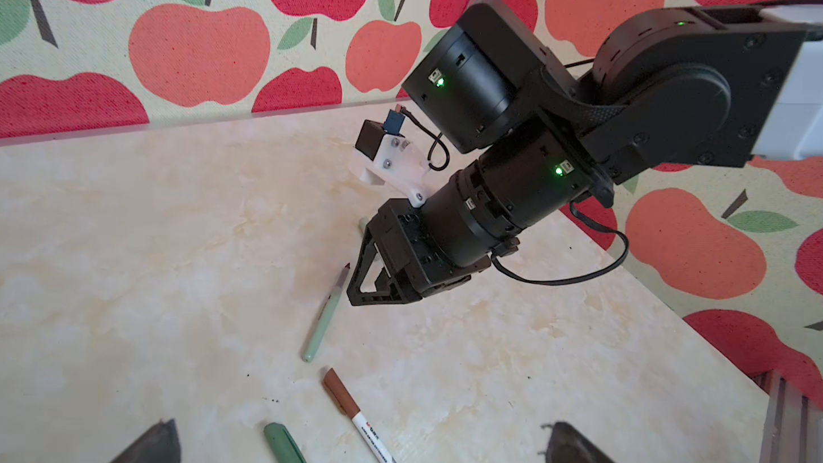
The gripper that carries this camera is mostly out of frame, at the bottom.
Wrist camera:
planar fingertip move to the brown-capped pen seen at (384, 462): 2.2 centimeters to the right / 21.4 centimeters down
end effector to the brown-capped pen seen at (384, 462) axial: 13.3 centimeters
